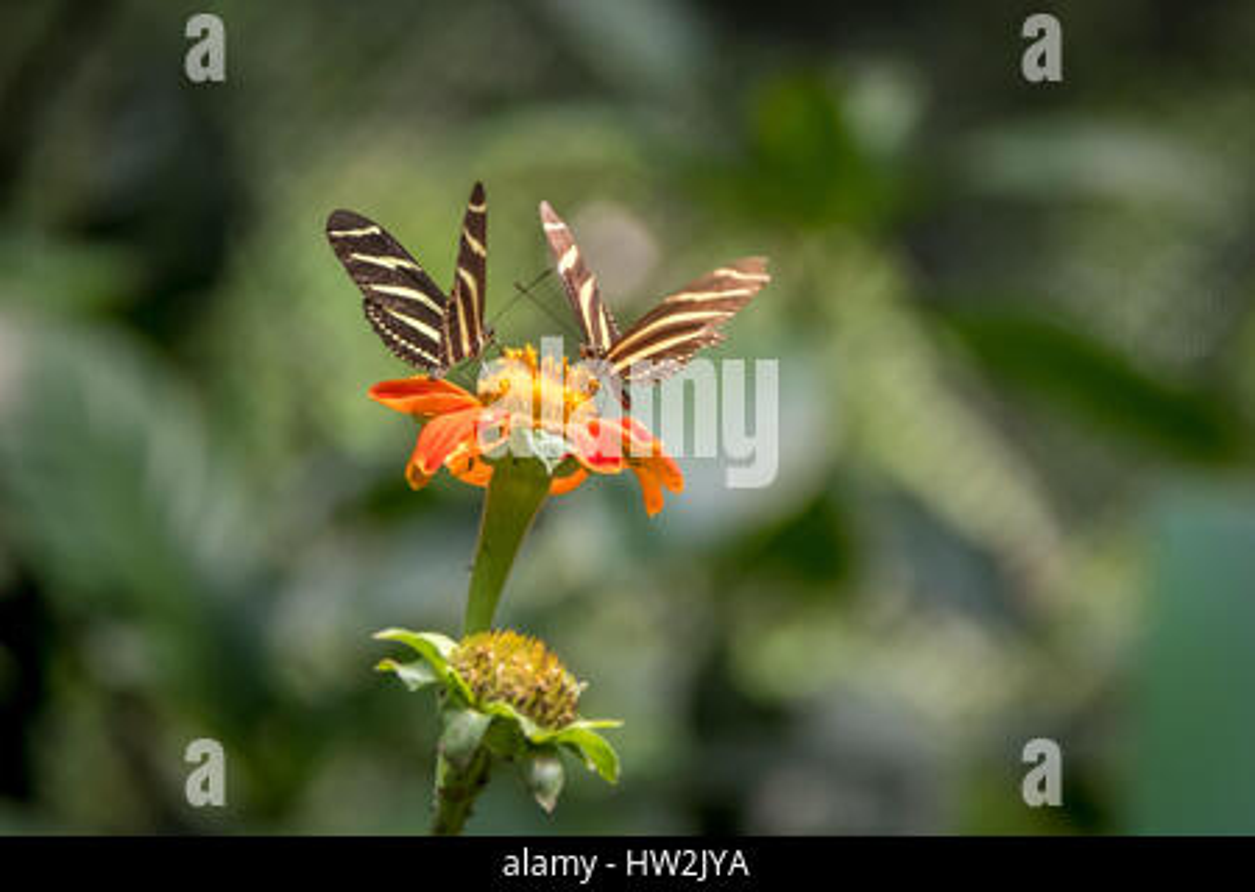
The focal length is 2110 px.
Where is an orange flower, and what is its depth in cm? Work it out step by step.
Pixel: (528, 411)
Edges: (372, 397), (673, 461)
Apparent size = sqrt((673 - 372)^2 + (461 - 397)^2) = 308 px
Physical size ≈ 6.1 cm
Depth = focal length * physical size / apparent size = 2110 * 6.1 / 308 = 41.8 cm
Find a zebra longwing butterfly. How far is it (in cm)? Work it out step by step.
Pixel: (662, 321)
Edges: (567, 296), (729, 319)
Apparent size = sqrt((729 - 567)^2 + (319 - 296)^2) = 164 px
Physical size ≈ 3.1 cm
Depth = focal length * physical size / apparent size = 2110 * 3.1 / 164 = 39.9 cm
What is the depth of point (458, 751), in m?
0.390
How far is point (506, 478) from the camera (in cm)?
43.6
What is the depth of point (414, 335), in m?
0.405
